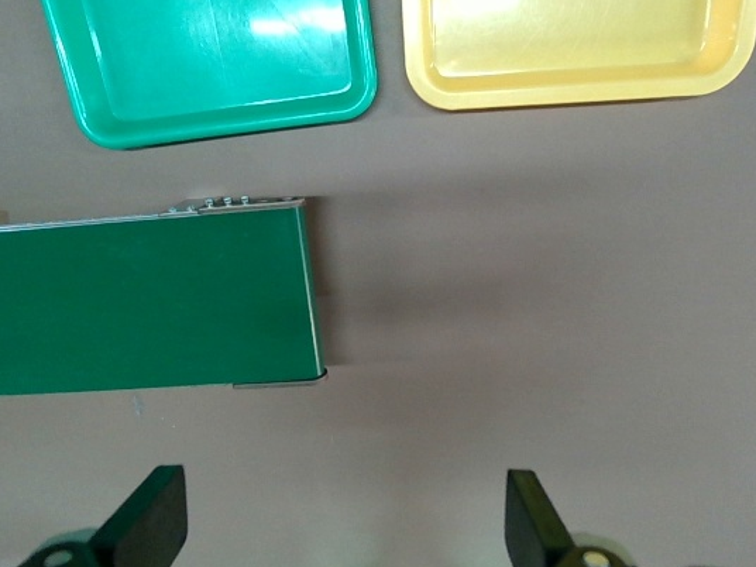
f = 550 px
**Question:** how far left-right is the long dark-green conveyor belt seen at (116,305) relative to the hand
(Unit: millimetres)
**Answer:** 212 mm left, approximately.

**Question:** Would you say the yellow tray seen at (580,14) is less than 900 mm from the gripper's fingertips? Reply YES or NO.
**Answer:** YES

**Question:** If the gripper were to line up with the green tray seen at (209,34), would it shift left or right?
**Answer:** That's left.

**Question:** Forward distance along the approach axis, fingertips to the green tray seen at (209,34)? (Unit: millimetres)
**Answer:** Around 313 mm forward.

**Question:** For the green tray seen at (209,34), give the up-or-down offset from the gripper's boresight in the wrist image. (Unit: millimetres)
**Answer:** Just 231 mm up.

